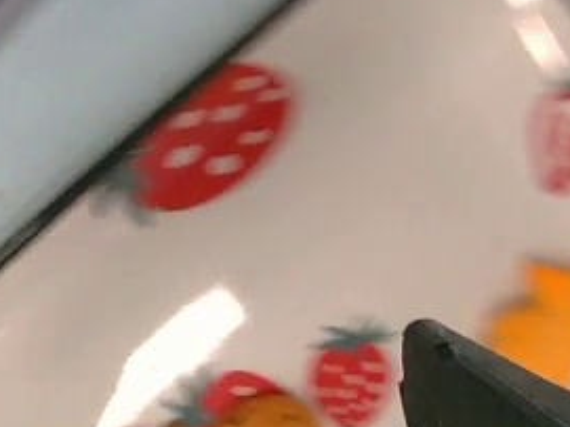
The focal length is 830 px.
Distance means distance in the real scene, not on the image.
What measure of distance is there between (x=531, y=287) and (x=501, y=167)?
4.7 centimetres

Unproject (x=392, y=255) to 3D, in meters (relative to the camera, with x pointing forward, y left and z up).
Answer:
(0.315, -0.039, -0.016)

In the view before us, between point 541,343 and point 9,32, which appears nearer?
point 9,32

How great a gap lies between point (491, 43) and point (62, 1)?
155 millimetres

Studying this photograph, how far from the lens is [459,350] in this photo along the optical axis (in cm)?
12.8

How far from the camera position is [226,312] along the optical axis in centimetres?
30.6

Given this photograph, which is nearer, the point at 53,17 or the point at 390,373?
the point at 53,17

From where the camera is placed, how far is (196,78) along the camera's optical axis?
0.930 ft

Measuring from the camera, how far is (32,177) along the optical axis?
11.44 inches

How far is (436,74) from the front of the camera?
1.017 ft

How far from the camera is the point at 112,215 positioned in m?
0.294

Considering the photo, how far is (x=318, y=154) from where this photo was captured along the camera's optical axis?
306mm

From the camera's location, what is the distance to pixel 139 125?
28.5 centimetres

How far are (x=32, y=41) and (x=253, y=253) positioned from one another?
0.363 feet

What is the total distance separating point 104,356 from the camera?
0.299m

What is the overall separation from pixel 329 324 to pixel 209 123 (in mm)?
88

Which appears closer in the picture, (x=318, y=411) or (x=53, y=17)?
(x=53, y=17)

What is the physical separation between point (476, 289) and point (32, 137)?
0.572ft

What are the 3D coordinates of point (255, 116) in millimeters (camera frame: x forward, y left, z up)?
(300, 11, 35)

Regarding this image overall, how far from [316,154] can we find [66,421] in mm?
136

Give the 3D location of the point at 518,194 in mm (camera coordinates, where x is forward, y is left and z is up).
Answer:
(320, -85, 7)
